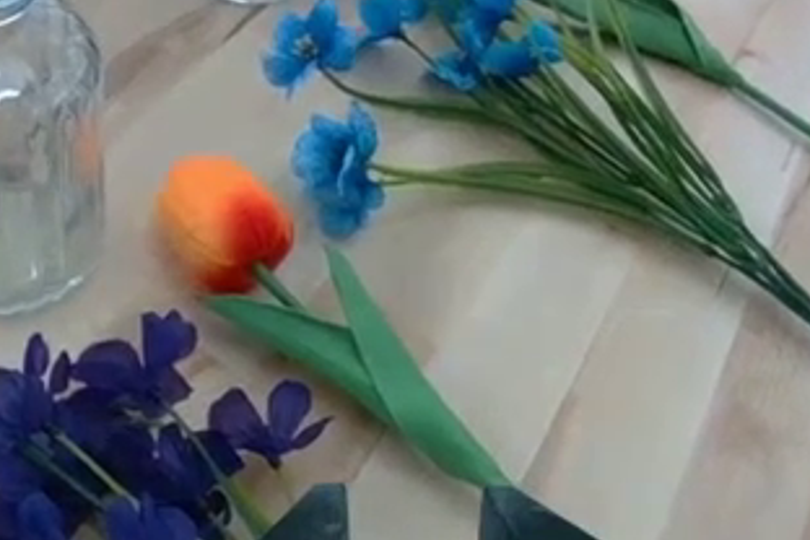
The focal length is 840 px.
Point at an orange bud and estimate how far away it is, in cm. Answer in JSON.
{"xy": [221, 216], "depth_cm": 24.6}
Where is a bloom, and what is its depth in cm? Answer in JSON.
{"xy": [315, 42], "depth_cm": 27.9}
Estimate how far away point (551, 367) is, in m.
0.282
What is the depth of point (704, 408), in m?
0.289
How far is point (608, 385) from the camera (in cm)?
28.4
